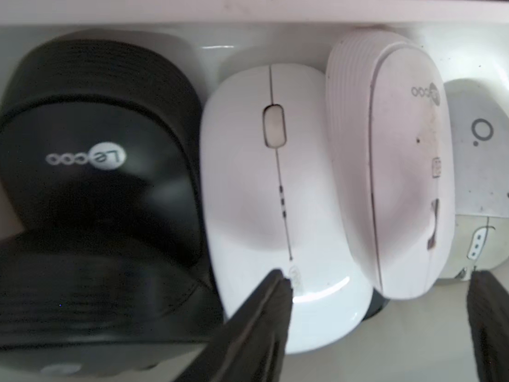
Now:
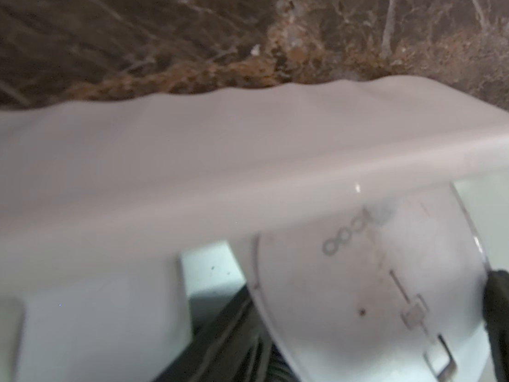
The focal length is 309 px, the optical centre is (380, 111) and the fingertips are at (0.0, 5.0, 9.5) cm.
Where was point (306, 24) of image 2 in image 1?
out of view
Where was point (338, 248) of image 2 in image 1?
[417, 95]
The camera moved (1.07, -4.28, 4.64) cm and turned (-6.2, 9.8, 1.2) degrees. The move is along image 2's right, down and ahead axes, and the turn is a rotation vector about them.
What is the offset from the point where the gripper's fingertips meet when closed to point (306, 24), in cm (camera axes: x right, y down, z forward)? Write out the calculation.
Match in image 1: out of view, so can't triangulate
Depth ≈ 8.9 cm
Right of the camera ≈ -2.1 cm
Down from the camera ≈ -2.3 cm
Offset = (right, down, depth) − fingertips = (-2.1, -2.3, 8.9) − (0.0, 5.0, 9.5) = (-2.1, -7.3, -0.6) cm
Would closing now pinch that exact spot? no
